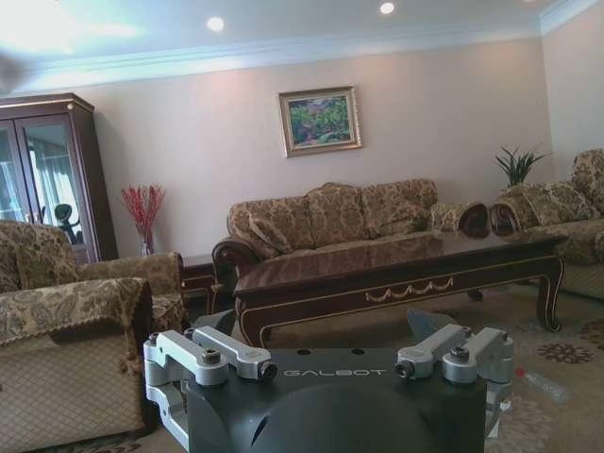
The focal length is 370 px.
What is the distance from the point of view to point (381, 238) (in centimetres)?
344.4

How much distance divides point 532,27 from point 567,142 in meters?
1.30

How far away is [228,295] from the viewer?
11.171ft

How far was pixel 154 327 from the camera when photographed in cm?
167.1

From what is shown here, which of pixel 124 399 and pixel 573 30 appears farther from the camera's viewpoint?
pixel 573 30

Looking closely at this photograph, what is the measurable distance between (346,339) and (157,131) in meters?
2.68

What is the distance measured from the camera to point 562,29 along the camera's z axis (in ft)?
12.29

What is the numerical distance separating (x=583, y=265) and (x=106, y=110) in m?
4.03

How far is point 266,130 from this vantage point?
3.70 meters

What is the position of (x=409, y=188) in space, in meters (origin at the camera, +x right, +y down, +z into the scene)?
(1.016, -0.421, 3.586)

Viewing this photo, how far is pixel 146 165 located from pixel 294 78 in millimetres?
1690

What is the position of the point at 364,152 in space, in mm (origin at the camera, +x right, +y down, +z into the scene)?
(627, -818, 3826)

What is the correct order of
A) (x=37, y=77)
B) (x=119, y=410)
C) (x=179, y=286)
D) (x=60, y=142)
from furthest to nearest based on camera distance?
1. (x=37, y=77)
2. (x=60, y=142)
3. (x=179, y=286)
4. (x=119, y=410)

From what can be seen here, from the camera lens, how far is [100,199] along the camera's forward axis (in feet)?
11.02

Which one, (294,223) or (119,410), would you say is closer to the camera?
(119,410)

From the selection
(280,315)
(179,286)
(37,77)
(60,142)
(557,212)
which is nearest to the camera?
(280,315)

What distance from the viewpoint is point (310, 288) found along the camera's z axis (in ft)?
5.69

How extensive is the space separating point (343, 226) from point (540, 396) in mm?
2282

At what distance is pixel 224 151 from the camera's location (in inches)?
144.27

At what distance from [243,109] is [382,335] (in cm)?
256.5

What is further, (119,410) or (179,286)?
(179,286)

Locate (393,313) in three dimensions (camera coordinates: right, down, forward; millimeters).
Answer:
(617, 567, 2571)

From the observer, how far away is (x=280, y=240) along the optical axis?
3.02m
